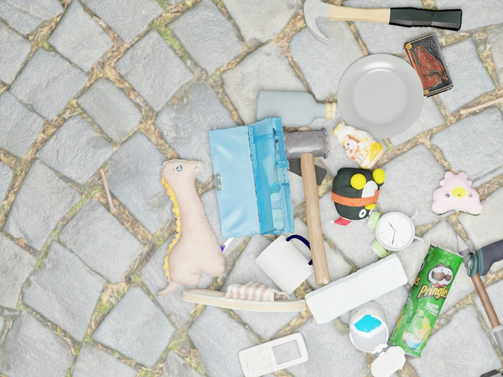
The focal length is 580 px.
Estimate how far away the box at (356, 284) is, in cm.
114.7
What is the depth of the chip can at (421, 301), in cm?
114.3
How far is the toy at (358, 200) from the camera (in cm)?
115.6
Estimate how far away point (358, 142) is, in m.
1.15
